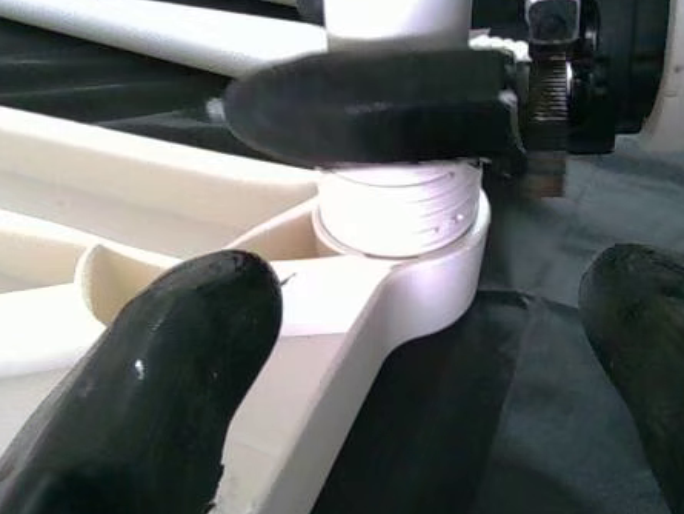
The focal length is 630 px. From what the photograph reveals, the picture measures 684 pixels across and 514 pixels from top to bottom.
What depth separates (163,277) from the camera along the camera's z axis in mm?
84

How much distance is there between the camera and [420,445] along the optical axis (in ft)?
0.58

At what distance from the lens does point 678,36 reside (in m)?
0.12

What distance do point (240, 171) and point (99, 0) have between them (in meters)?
0.23

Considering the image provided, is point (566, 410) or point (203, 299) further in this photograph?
point (566, 410)

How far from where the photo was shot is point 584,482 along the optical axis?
162mm

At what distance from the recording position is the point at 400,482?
0.552 ft

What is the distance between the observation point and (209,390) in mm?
74

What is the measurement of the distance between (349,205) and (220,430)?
0.10 meters

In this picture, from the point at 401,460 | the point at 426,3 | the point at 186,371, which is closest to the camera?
the point at 186,371

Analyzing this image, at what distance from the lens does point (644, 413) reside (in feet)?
0.26

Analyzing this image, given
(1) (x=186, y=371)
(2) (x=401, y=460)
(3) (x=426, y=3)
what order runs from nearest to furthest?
(1) (x=186, y=371) → (3) (x=426, y=3) → (2) (x=401, y=460)

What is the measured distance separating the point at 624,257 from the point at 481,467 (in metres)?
0.10

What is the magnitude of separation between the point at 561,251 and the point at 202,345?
183mm

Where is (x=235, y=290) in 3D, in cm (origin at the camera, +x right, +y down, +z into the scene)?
(-1.4, 0.4, 8.5)

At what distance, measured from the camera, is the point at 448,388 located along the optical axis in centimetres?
19.0

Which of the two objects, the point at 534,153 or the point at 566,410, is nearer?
the point at 534,153

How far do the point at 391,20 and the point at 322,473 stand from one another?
0.11 metres

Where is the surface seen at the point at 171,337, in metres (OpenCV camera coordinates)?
(-0.019, 0.009, 0.072)

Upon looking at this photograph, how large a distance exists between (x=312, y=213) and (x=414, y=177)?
0.04 metres

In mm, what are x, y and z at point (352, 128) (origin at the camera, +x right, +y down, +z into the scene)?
(2, -25, 122)

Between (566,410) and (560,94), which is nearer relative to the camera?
(560,94)

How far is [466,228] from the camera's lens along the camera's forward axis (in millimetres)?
179
